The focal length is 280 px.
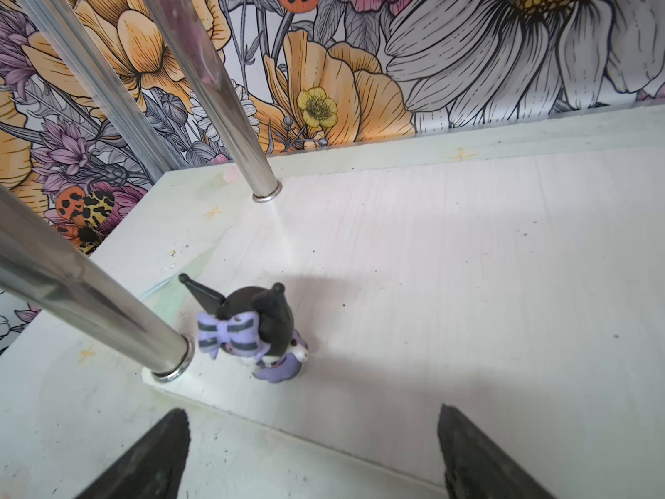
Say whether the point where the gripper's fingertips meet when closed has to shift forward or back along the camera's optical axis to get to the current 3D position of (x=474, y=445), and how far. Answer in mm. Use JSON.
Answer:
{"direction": "back", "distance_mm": 17}

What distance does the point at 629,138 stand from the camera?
0.288m

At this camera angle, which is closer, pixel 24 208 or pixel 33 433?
pixel 24 208

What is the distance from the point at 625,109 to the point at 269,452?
450mm

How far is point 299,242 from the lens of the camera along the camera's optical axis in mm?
213

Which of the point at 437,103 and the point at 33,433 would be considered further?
the point at 437,103

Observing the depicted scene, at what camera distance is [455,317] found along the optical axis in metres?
0.146

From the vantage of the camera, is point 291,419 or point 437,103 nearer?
point 291,419

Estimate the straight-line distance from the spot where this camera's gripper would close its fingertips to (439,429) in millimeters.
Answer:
43

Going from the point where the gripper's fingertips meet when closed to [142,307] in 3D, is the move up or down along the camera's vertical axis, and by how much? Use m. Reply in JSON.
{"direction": "up", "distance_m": 0.025}

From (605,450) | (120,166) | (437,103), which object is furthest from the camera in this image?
(120,166)

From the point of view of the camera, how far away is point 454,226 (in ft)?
0.607

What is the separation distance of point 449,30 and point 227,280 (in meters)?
0.351

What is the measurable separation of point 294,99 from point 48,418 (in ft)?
1.517

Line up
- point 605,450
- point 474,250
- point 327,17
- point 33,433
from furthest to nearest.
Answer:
point 327,17
point 33,433
point 474,250
point 605,450

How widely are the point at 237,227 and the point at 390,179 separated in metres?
0.137

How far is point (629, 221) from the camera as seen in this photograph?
0.159 metres

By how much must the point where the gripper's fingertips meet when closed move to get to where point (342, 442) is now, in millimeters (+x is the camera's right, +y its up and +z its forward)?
(12, -26, 30)

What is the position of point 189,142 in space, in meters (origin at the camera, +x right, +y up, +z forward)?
(-0.282, 0.195, 0.539)

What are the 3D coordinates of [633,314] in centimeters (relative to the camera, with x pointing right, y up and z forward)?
(13.0, -2.6, 13.0)

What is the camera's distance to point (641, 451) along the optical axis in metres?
0.101

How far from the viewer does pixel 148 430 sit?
0.211 meters

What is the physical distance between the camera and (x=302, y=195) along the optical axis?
252mm

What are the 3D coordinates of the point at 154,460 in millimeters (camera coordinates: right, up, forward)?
(-46, -51, 67)

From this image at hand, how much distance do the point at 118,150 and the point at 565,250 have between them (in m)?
0.651

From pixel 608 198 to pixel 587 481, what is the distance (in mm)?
141

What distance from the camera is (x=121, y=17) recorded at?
1.323 ft
